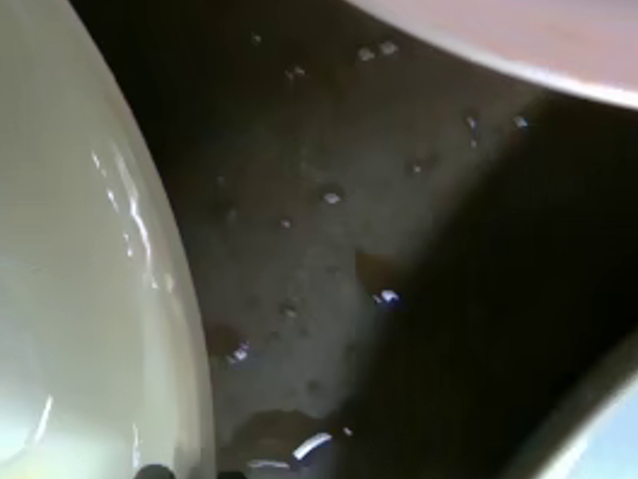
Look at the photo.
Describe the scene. A close, blurry view shows a dark, wet surface dotted with shiny droplets. A glossy cream-coloured curved object fills the left side, with a pinkish rounded object at the top right and part of a pale bluish one at the bottom right. A deep shadow covers much of the right side.
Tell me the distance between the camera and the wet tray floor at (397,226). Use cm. 10.5 centimeters
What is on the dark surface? Drops of liquid
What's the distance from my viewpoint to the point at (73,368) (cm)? 10.6 centimeters
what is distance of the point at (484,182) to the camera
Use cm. 10.4 centimeters
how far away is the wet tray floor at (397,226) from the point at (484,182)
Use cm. 1.2 centimeters
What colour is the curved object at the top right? Pale pink
